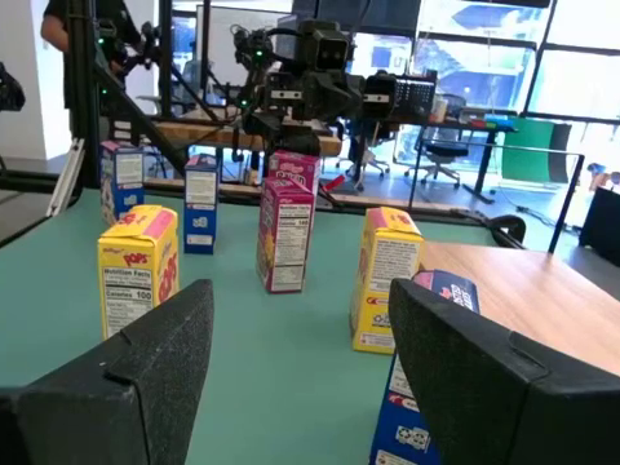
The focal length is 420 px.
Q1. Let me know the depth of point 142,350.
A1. 6.6 cm

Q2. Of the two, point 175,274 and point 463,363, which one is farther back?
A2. point 175,274

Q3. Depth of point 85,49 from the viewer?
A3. 66.0 cm

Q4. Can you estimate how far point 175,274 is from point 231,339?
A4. 9.0 cm

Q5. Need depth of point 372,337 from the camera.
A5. 39.4 cm

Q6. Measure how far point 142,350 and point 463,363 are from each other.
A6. 5.5 cm

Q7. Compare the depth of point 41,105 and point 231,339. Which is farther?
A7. point 41,105

